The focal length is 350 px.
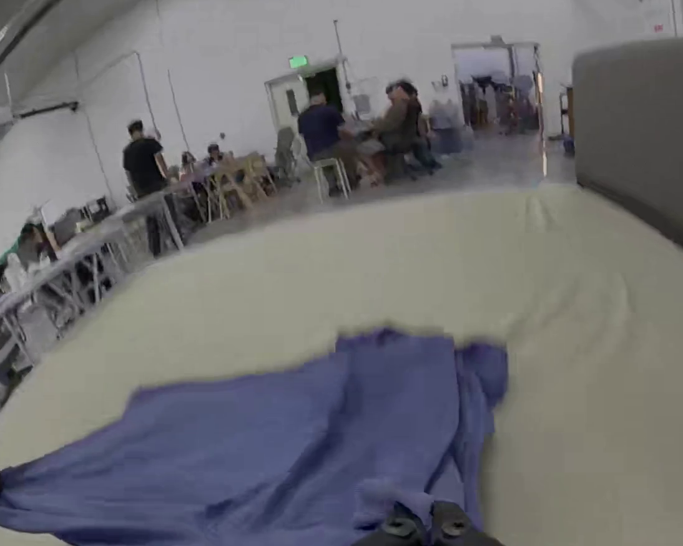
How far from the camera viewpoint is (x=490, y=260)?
26.53 inches

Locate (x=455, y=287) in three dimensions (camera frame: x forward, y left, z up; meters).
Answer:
(0.608, -0.201, -0.022)

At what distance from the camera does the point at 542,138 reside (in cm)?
605.8

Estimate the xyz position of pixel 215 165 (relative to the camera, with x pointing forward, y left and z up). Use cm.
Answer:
(504.5, 189.4, 163.1)

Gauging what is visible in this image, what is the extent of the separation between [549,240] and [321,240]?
24.79 inches

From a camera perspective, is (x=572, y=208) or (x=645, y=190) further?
(x=572, y=208)

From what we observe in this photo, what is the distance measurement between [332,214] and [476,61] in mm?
6403

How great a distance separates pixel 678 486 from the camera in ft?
0.571

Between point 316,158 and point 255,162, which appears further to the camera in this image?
point 255,162

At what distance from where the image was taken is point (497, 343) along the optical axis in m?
0.439

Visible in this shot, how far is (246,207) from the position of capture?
5077 mm

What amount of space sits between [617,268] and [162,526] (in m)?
0.780

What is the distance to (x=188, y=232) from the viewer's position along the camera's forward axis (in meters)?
5.097

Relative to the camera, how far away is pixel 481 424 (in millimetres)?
302

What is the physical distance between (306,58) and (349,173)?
3556mm

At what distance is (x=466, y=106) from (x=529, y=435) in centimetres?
721.4

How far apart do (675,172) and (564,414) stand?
0.680m

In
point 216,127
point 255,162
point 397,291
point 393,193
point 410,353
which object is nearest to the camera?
point 410,353

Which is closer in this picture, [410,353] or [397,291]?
[410,353]

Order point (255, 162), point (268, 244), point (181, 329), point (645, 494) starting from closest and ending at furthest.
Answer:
point (645, 494) → point (181, 329) → point (268, 244) → point (255, 162)

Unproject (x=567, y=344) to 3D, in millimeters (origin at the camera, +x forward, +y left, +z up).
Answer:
(397, -298, -85)

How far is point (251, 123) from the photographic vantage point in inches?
264.21

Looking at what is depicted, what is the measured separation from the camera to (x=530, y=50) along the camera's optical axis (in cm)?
546.2
